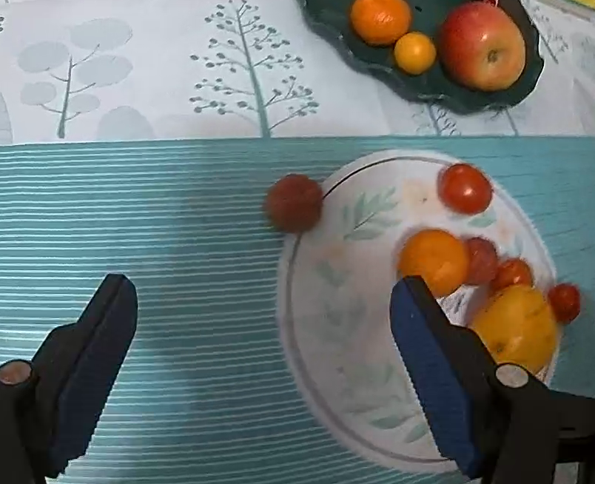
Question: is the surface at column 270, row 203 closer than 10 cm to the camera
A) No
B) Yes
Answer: A) No

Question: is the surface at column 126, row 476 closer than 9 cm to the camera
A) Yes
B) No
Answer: B) No

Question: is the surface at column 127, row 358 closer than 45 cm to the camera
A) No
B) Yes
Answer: B) Yes

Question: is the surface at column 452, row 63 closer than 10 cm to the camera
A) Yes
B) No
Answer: B) No

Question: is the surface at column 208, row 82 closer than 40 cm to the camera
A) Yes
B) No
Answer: A) Yes

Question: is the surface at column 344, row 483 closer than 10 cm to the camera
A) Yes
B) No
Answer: B) No

